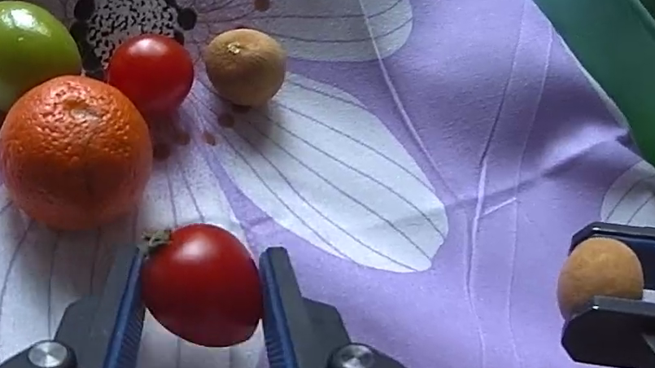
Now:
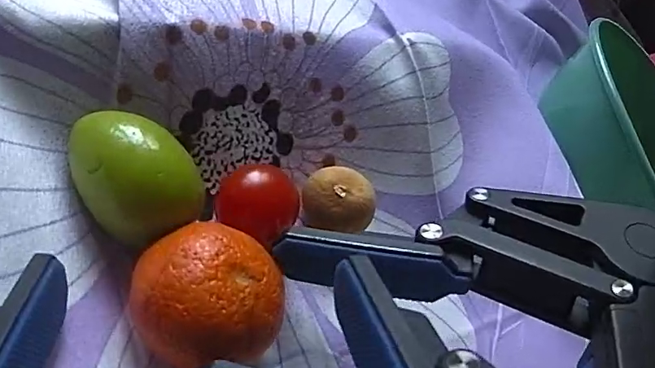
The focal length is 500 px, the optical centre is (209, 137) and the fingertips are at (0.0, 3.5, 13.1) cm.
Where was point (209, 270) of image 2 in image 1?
[46, 107]
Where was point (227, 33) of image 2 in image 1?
out of view
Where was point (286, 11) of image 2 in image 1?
out of view
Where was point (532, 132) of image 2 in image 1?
out of view
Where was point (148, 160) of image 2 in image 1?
[12, 29]
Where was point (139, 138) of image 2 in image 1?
[13, 16]
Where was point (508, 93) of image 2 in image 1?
out of view
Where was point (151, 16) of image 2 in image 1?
out of view
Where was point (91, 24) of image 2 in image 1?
out of view
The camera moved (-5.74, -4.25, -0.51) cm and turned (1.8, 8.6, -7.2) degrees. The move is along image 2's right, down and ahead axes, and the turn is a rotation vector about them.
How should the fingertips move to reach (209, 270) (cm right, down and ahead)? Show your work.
Same point in image 1: (46, 107)
Lens distortion: small
Corrected for the turn = (46, 107) rotated by (-1.8, -8.6, 7.2) degrees = (-37, 95)
Disparity in x = -37 - 209 = -246 px
Pixels from centre = -37 - 209 = -246 px
Depth = (focal length * move right - pixels from centre * move ahead) / disparity = (500 * (-5.74) - (-246) * (-0.51)) / (-246) = (-2870 - 125.46) / (-246) = -2995.46 / (-246) = 12.2 cm
Right of the camera = (x - centre x) * depth / focal length = (209 - 209) * 12.2 / 500 = 0.0 cm
Down from the camera = (y - centre y) * depth / focal length = (270 - 137) * 12.2 / 500 = 3.2 cm
Offset = (right, down, depth) - fingertips = (0.0, 3.2, 12.2) - (0.0, 3.5, 13.1) = (0.0, -0.3, -0.9) cm
Would the fingertips close on that exact spot? yes
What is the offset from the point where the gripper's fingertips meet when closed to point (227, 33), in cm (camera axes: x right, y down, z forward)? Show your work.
Same point in image 1: out of view, so can't triangulate
Depth by eye ≈ 17.2 cm
Right of the camera = (x - centre x) * depth / focal length = (227 - 209) * 17.2 / 500 = 0.6 cm
Down from the camera = (y - centre y) * depth / focal length = (33 - 137) * 17.2 / 500 = -3.6 cm
Offset = (right, down, depth) - fingertips = (0.6, -3.6, 17.2) - (0.0, 3.5, 13.1) = (0.6, -7.1, 4.1) cm
Would the fingertips close on that exact spot? no
